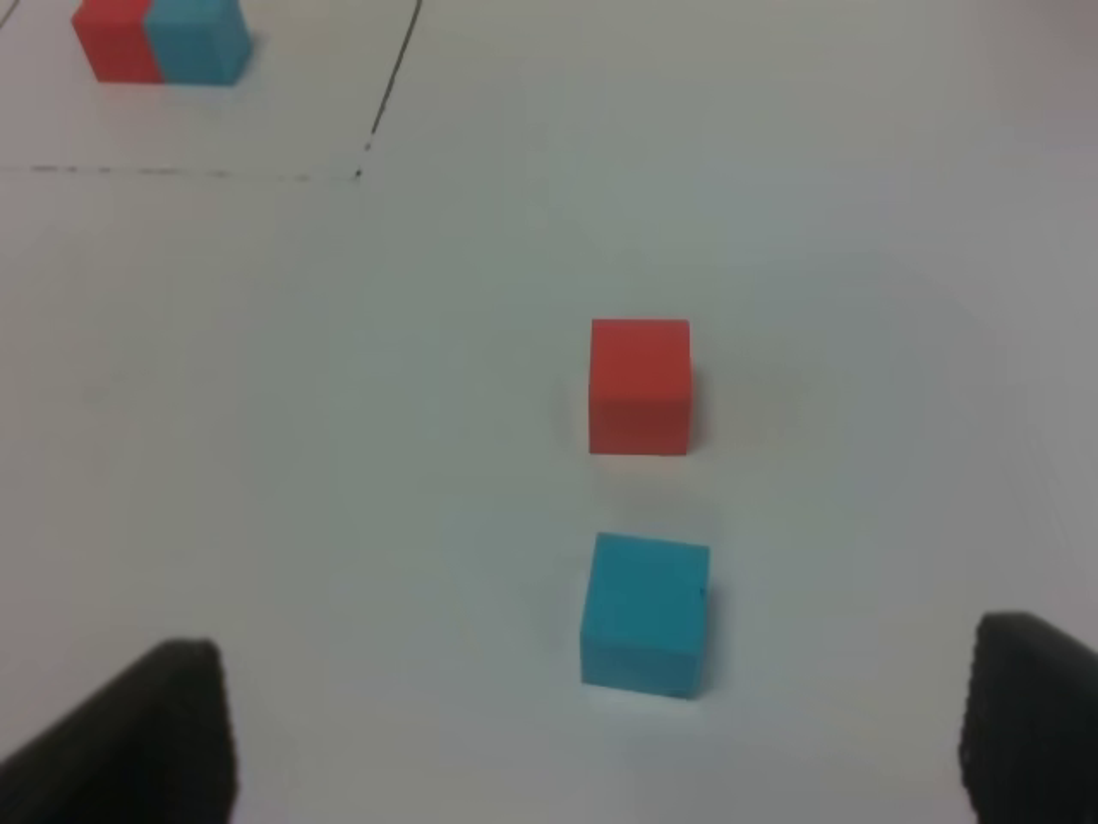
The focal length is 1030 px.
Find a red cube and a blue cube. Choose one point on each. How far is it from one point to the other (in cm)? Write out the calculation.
Red cube: at (640, 383), depth ≈ 39.4 cm
Blue cube: at (644, 613), depth ≈ 33.8 cm
Gap in the image plane ≈ 7.7 cm
Depth gap = 39.4 - 33.8 = 5.6 cm
Total distance = sqrt(gap in the image plane^2 + depth gap^2) = sqrt(7.7^2 + 5.6^2) = 9.5 cm
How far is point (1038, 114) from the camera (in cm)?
54.3
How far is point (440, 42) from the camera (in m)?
0.605
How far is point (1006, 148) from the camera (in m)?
0.527
